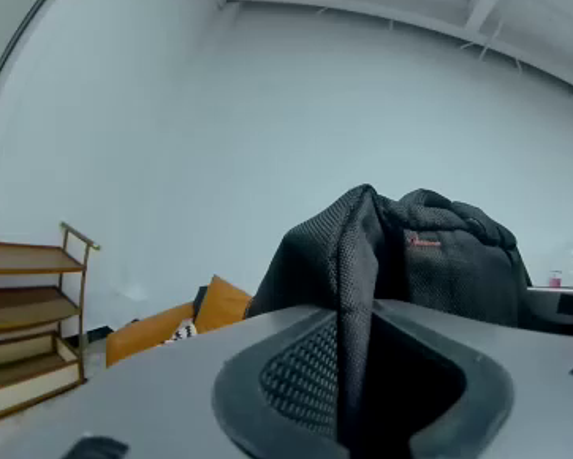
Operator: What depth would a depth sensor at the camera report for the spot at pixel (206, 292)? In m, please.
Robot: 1.35 m
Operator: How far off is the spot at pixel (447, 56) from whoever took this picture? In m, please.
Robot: 1.08 m
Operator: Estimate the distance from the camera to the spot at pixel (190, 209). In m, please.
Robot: 1.47 m
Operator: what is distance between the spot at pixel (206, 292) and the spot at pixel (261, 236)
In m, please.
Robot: 0.43 m
